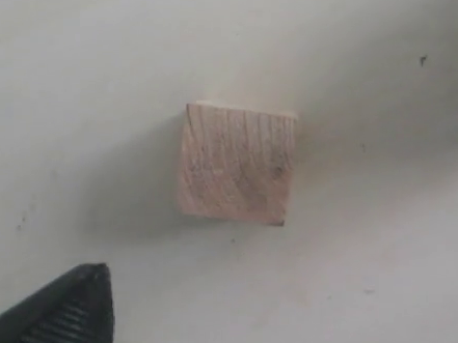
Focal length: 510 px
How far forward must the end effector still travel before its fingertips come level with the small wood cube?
0.067 meters
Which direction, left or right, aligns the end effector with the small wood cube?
left
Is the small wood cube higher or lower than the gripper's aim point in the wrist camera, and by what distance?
0.015 meters up
